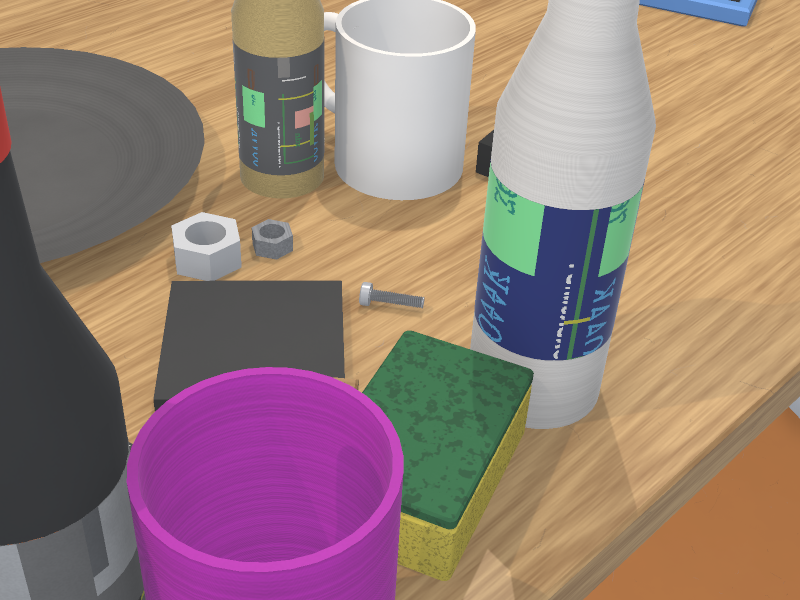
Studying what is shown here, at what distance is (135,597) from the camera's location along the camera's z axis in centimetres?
33.7

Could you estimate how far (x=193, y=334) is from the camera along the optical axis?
51.8 cm

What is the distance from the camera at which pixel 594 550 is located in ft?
1.446

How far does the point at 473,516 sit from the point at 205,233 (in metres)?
0.224

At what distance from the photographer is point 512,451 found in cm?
47.1

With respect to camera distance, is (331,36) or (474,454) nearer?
(474,454)

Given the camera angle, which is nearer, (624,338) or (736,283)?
(624,338)

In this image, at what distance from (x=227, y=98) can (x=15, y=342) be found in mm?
456

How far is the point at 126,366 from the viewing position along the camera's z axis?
0.510 m

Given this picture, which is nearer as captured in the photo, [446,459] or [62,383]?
[62,383]

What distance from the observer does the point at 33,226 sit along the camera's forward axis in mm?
582

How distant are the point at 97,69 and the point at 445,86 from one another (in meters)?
0.234

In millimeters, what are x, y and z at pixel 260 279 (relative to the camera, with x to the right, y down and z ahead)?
(-69, -10, 563)

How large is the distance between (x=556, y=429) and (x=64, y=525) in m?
0.251

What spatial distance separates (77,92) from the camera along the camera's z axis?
679 mm

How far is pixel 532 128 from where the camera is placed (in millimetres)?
407

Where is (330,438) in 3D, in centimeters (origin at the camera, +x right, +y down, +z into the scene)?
(-2.2, 4.3, 35.4)
